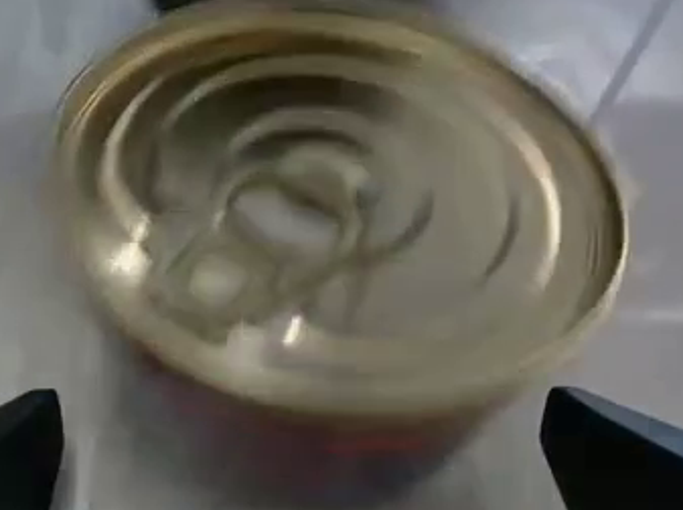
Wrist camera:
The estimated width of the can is 0.07 m.
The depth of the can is 0.09 m.
